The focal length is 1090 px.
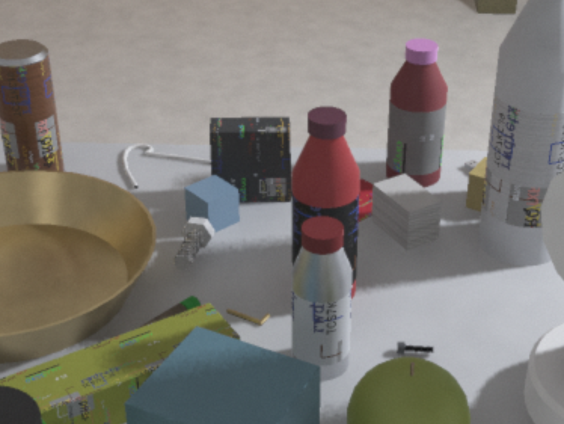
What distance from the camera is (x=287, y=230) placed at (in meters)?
0.995

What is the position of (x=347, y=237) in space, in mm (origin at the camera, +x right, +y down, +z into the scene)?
(52, 20, 865)

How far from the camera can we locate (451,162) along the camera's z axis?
3.600 ft

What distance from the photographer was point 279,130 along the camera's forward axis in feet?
3.262

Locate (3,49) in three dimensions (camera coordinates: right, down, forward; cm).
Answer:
(-25.2, -14.8, 100.6)

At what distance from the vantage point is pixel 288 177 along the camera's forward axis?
1.020 m

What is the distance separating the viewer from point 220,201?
38.57 inches

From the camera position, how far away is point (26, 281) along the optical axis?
925 millimetres

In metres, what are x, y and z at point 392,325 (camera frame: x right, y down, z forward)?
(0.090, 0.092, 0.876)

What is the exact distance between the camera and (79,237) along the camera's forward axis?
980 mm

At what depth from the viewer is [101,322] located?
0.862 metres

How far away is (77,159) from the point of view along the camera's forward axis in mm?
1106
